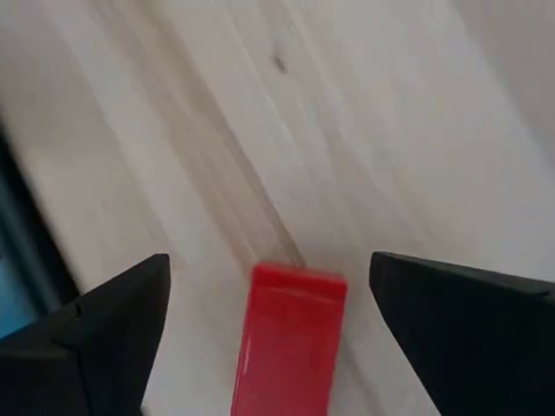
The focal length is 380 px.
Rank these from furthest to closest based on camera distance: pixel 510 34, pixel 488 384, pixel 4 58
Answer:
1. pixel 4 58
2. pixel 510 34
3. pixel 488 384

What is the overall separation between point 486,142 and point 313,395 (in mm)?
112

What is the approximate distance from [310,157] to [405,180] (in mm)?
37

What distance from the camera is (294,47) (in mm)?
151

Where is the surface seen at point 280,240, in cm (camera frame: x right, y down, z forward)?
(0.1, 1.3, 15.4)

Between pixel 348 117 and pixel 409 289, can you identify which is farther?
pixel 348 117

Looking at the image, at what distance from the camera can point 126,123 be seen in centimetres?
15.9

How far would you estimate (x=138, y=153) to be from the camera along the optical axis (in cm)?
15.9

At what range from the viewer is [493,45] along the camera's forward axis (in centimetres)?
14.4

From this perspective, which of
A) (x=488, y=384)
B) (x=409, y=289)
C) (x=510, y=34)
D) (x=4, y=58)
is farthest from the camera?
(x=4, y=58)

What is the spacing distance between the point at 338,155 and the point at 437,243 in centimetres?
5.0

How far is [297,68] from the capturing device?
0.496ft

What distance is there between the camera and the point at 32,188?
16.6 cm

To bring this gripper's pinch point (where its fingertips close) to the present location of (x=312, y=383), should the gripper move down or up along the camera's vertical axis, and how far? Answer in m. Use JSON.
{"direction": "down", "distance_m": 0.045}

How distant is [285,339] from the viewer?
137mm

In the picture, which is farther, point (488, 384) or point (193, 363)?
point (193, 363)

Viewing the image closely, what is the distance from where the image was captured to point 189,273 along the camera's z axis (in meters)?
0.158

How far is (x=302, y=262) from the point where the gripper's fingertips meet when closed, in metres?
0.045

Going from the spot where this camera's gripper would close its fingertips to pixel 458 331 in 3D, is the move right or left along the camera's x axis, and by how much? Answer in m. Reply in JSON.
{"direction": "right", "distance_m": 0.034}

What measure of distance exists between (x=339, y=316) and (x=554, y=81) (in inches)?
4.46

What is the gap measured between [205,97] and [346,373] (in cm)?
12.6

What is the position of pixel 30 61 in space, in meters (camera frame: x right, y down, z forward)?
(-0.115, -0.068, 0.163)

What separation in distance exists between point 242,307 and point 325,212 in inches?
2.07

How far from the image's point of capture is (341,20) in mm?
149

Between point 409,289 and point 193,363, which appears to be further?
point 193,363

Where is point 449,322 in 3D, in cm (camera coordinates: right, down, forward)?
(3.4, 2.3, 7.7)

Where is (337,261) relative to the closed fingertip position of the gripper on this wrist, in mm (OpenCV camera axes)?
(23, 3, 42)
